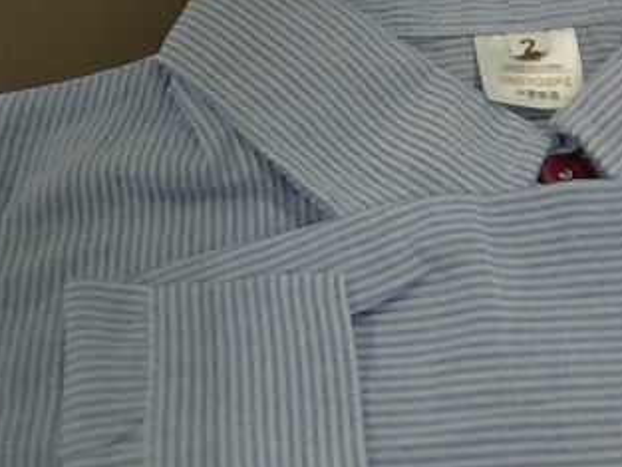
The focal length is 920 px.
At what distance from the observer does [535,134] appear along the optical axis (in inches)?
8.76

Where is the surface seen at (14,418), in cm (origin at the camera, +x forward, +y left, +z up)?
(20.0, 6.5, -4.0)

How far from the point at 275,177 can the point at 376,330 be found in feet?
0.154

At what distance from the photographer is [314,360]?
197mm

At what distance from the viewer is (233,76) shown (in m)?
0.233

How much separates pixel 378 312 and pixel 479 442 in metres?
0.035

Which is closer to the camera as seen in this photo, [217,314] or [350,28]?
[217,314]

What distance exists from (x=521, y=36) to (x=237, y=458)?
13.1cm

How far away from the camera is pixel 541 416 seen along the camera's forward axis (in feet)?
0.617

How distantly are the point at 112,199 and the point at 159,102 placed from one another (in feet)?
0.103

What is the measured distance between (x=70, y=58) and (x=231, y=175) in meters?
0.067

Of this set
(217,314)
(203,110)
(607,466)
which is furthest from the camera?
(203,110)

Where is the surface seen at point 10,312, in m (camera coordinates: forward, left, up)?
(0.213, 0.070, -0.019)

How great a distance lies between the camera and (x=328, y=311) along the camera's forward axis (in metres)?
0.202

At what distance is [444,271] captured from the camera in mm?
204

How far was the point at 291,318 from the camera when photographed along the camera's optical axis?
202mm

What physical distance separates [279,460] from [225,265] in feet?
0.157

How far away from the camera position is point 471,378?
19.3 cm

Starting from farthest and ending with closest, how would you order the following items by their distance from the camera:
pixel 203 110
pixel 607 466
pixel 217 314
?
1. pixel 203 110
2. pixel 217 314
3. pixel 607 466

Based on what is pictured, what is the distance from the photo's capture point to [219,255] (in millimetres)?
213

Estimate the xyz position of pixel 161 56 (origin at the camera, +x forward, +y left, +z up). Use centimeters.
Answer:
(24.2, 3.9, 4.7)

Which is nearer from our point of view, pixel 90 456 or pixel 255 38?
pixel 90 456

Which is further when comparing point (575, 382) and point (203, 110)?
point (203, 110)
